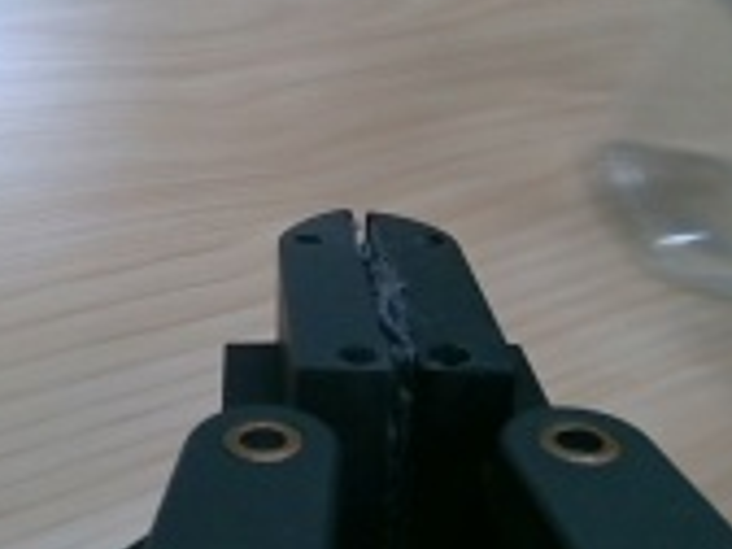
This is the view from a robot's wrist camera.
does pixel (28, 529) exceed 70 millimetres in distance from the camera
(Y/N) Y
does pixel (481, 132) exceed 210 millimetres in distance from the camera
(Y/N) Y
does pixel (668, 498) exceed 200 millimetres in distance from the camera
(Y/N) N
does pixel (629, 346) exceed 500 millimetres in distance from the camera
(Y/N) N
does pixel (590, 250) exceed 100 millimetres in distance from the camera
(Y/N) Y
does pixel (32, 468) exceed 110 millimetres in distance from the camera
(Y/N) Y
